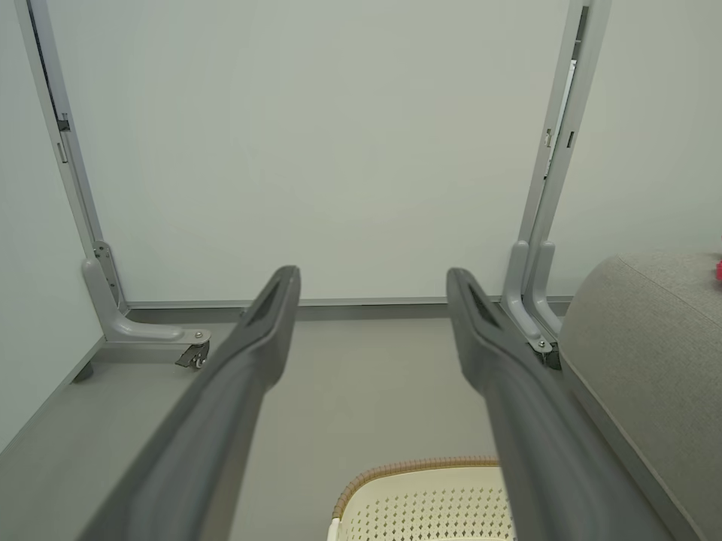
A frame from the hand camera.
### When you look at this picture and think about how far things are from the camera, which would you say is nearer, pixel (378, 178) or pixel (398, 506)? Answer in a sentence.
Pixel (398, 506) is closer.

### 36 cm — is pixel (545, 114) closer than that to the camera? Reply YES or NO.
NO

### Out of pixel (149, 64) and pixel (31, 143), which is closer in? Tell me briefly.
Looks like pixel (31, 143).

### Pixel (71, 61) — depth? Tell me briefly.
Somewhere near 63.7 cm.

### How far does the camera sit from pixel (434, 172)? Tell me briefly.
80.4 cm.

